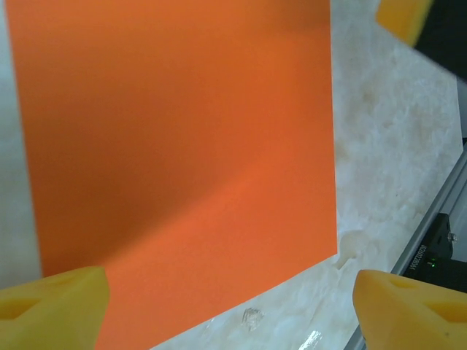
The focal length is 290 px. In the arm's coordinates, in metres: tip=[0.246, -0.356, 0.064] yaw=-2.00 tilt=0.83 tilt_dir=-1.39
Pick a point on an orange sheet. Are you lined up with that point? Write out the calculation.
Orange sheet: at (177, 117)
Spot straight below the gripper: (159, 250)
Gap right in the picture ≈ 0.009 m
Gap up in the picture ≈ 0.061 m
Picture right, in the arm's axes = (cos(yaw), sin(yaw)) = (cos(-2.00), sin(-2.00)) = (-0.416, -0.909)
Picture up, in the arm's axes = (-sin(yaw), cos(yaw)) = (0.909, -0.416)
Move = gap right × picture right + gap up × picture up = 0.009 × (-0.416, -0.909) + 0.061 × (0.909, -0.416) = (0.052, -0.034) m
Goal = tip + move = (0.246, -0.356) + (0.052, -0.034) = (0.298, -0.390) m
Length of the move = √(0.052² + (-0.034)²) = 0.062 m
Lined up (within 0.02 m)? 0.062 ≥ 0.02, so no
